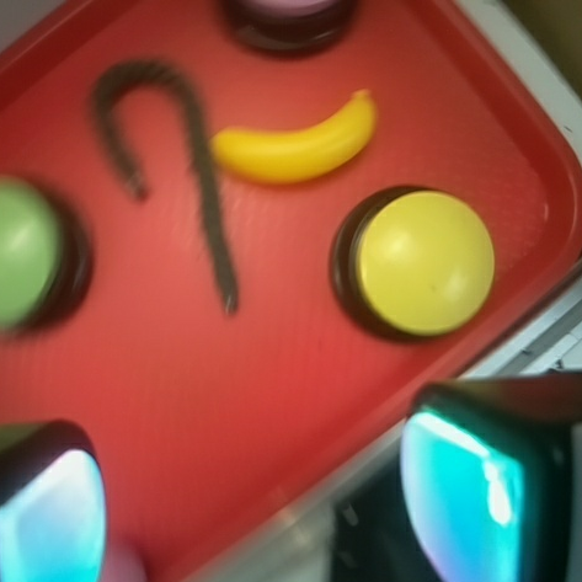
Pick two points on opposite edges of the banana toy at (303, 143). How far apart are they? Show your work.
Actual size ≈ 9.2 cm
Edges: (222, 167), (375, 123)
Apparent size = sqrt((375 - 222)^2 + (167 - 123)^2) = 159 px
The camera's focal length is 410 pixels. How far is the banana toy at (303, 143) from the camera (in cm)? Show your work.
Depth = focal length * actual size / apparent size = 410 * 9.2 / 159 = 23.7 cm
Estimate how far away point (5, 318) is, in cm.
20.8
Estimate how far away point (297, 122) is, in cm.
23.8
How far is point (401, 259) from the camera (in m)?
0.203
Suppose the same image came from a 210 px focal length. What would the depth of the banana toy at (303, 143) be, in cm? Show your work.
Depth = focal length * actual size / apparent size = 210 * 9.2 / 159 = 12.2 cm
